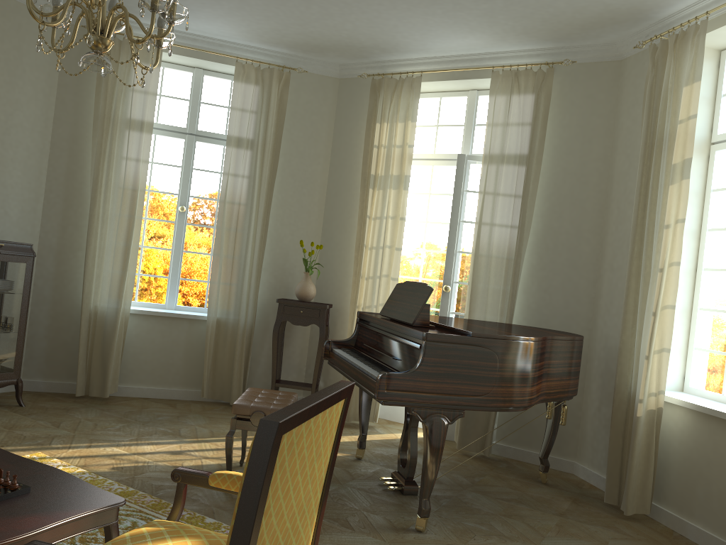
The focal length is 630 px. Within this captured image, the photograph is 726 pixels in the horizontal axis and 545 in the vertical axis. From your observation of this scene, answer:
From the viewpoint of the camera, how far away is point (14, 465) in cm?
257

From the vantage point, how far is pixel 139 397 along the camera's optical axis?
20.3 feet

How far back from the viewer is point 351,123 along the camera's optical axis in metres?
6.56

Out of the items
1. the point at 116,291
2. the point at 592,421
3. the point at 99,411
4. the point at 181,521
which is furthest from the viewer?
the point at 116,291

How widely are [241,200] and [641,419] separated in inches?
160

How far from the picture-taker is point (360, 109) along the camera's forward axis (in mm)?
6512

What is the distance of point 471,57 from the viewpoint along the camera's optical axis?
5.87 meters

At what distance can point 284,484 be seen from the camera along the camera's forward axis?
1564 millimetres

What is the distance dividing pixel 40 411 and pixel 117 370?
0.82 meters

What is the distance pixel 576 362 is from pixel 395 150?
106 inches

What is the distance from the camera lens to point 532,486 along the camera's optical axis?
4.77 m

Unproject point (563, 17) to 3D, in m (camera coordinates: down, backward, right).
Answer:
(-1.97, -4.86, 1.55)

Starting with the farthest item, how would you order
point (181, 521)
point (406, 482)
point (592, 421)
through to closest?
point (592, 421) → point (406, 482) → point (181, 521)

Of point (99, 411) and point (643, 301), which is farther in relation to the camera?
point (99, 411)

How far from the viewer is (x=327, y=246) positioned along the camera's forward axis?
6.60m

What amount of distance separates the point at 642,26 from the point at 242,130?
12.0 feet

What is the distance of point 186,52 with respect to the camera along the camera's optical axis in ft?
20.5

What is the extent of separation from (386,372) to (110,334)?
3423 mm

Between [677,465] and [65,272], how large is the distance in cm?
541

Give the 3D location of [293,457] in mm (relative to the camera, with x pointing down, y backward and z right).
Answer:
(466, -1585, -174)

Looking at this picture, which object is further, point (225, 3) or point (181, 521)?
point (225, 3)

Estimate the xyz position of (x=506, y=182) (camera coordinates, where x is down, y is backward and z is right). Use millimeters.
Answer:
(-789, -5533, 1263)
